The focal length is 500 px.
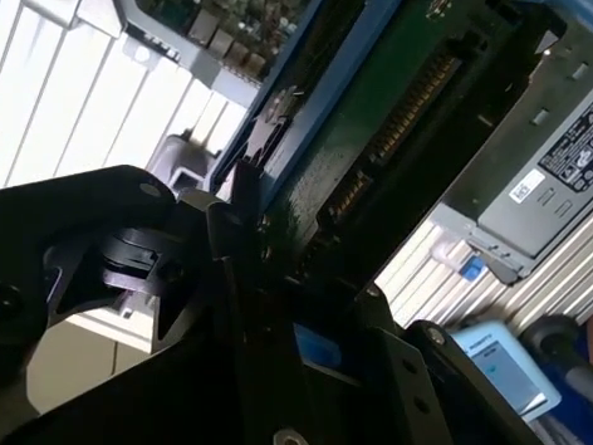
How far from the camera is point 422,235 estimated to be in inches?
22.73

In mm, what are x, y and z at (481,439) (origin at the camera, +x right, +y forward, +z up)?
(37, 102, -44)

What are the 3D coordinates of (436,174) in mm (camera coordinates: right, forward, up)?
(29, 106, 10)

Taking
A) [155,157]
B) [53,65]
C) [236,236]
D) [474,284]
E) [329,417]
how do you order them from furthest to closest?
[474,284], [155,157], [53,65], [236,236], [329,417]

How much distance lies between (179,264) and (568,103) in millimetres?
348

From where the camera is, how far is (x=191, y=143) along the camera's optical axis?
500mm

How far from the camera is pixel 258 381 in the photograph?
0.245 feet

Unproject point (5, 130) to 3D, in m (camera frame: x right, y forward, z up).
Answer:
(-0.288, 0.473, 0.092)

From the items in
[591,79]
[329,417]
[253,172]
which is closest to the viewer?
[329,417]

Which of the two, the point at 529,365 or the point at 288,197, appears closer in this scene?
the point at 288,197

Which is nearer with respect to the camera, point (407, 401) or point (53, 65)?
point (407, 401)

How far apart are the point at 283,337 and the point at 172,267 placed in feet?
0.114

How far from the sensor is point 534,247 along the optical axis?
402 mm

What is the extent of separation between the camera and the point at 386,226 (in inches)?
4.38

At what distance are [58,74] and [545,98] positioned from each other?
0.419 metres

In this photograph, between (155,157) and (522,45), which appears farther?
(155,157)

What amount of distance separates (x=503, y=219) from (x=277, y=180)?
29.9 cm

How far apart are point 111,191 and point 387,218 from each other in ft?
0.194

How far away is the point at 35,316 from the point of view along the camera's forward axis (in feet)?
0.222

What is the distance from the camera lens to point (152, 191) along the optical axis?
10.8 cm

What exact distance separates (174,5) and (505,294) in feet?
1.654

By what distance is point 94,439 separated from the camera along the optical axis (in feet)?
0.201

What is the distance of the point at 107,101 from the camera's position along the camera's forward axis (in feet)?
1.544
